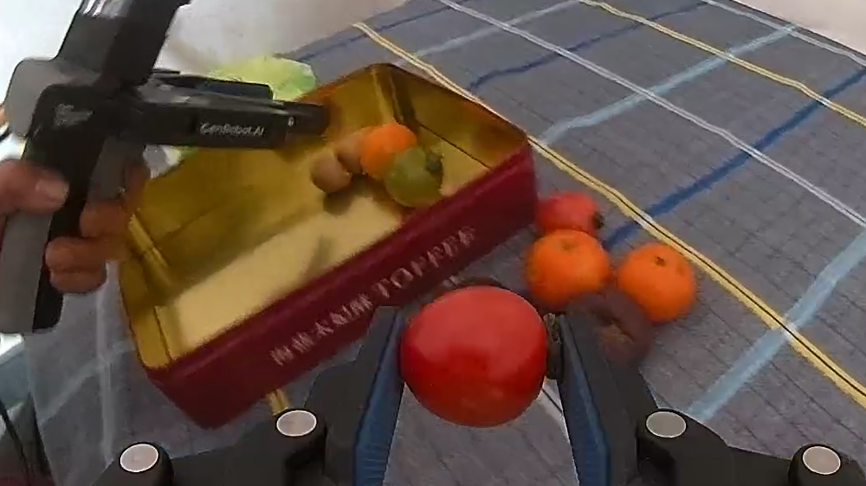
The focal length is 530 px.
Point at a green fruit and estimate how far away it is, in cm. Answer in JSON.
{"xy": [415, 172], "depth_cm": 31.7}
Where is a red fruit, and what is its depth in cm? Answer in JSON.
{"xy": [564, 211], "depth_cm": 27.8}
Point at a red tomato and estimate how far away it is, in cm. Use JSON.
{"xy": [473, 355], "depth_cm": 10.5}
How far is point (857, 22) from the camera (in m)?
0.531
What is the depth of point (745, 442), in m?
0.185
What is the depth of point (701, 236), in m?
0.279
